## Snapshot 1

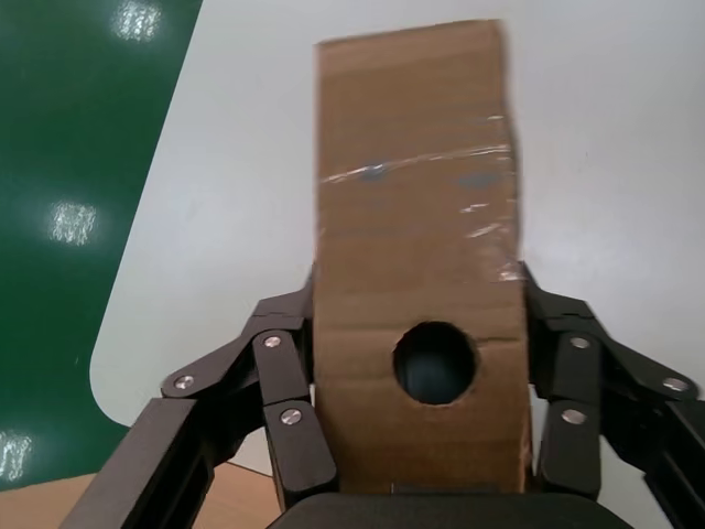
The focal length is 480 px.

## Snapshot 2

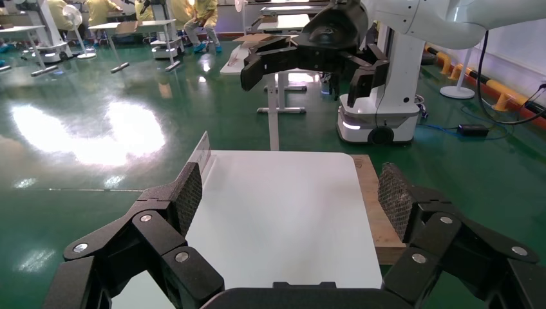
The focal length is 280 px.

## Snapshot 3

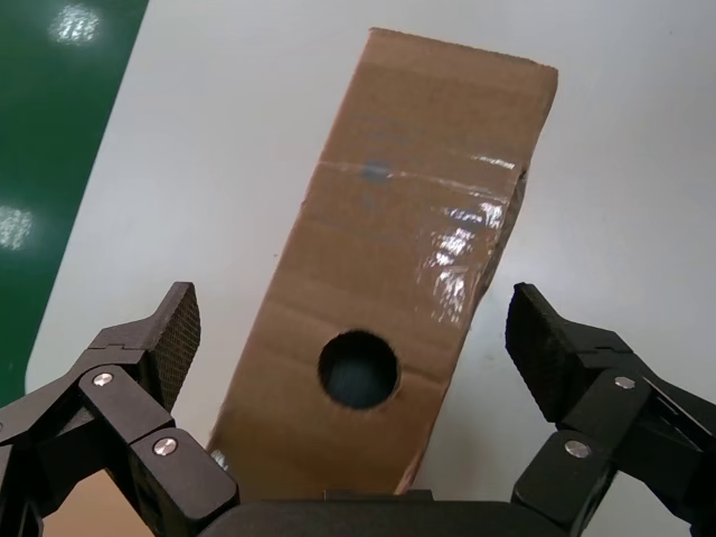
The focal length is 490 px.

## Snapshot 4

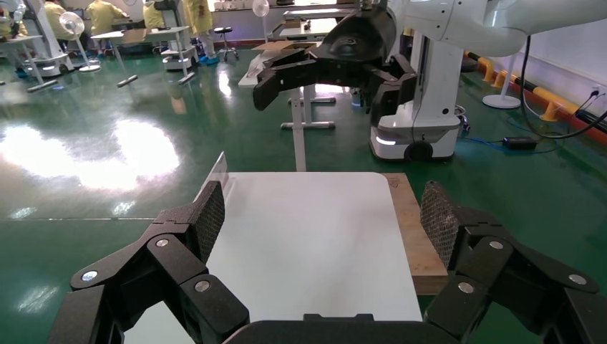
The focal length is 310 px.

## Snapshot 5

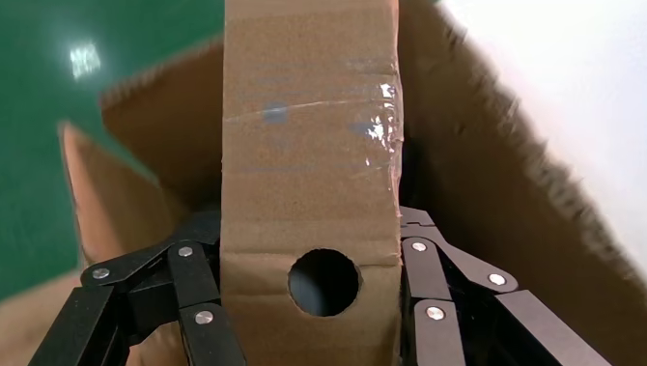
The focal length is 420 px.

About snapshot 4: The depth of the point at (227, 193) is 885 millimeters.
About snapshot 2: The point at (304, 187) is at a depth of 823 millimeters.
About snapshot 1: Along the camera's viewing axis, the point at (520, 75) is 361 millimeters out.
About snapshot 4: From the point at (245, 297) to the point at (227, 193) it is 350 millimeters.
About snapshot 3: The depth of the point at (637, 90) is 369 millimeters.
